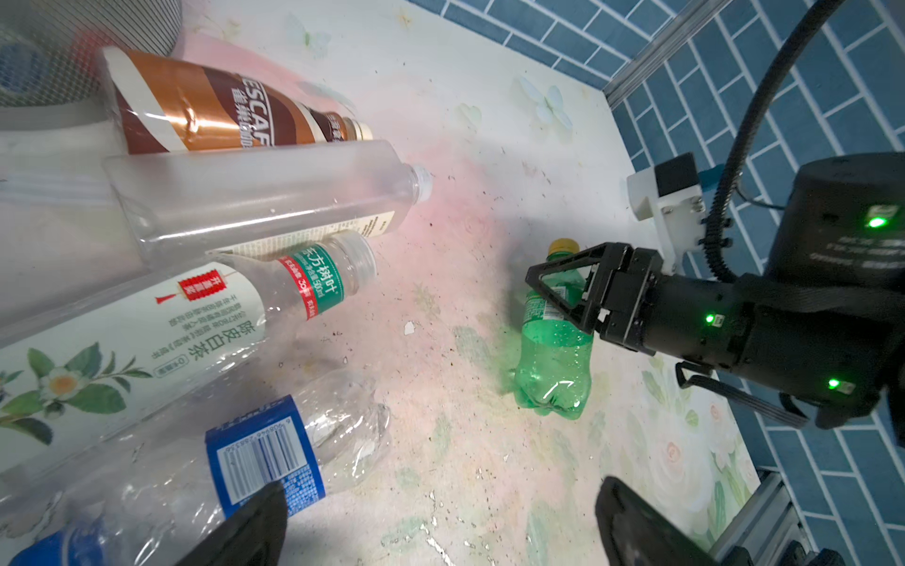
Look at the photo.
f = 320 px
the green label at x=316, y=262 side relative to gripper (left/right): Left.
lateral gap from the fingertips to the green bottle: Right by 9.9 centimeters.
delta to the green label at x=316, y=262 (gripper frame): Left by 7.5 centimeters, up by 2.4 centimeters, forward by 12.7 centimeters.
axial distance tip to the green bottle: 15.7 centimeters.
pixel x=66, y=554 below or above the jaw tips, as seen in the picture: Below.
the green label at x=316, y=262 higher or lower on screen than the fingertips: Higher.
